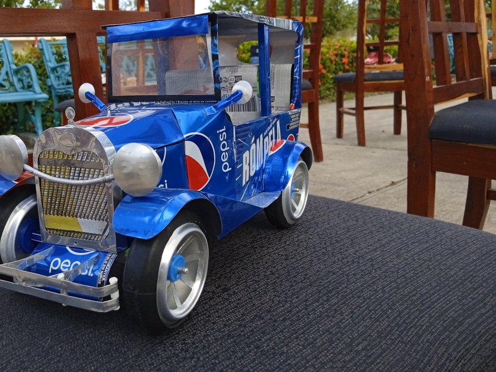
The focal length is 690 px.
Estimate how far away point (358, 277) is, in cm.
190.8
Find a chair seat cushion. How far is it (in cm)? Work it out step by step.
Position in the image: (371, 76)
Opposite edges: (334, 78), (403, 75)
Apparent size = sqrt((403 - 334)**2 + (78 - 75)**2) = 69 px
Real size ~ 43.1 cm
Distance = focal length * real size / apparent size = 690 * 43.1 / 69 = 431.0 cm
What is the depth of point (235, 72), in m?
2.28
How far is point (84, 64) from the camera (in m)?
2.15
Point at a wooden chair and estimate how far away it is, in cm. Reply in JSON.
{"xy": [312, 30], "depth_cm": 399.1}
